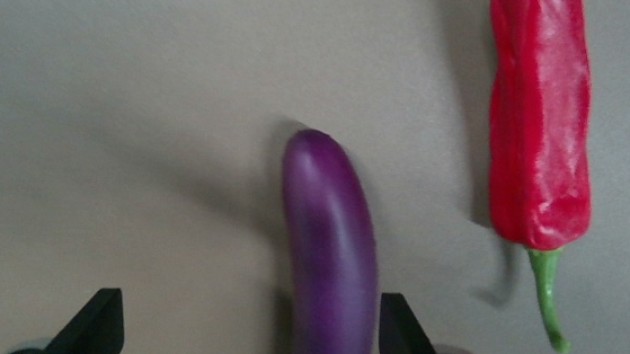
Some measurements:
Estimate the sideways and vertical offset of the purple eggplant at (333, 248) from the gripper's line of sight. Report lengths in cm.
Right 3 cm, up 2 cm.
The purple eggplant at (333, 248): how far in front of the fingers, along the direction the hand points (cm)?
Approx. 2 cm.
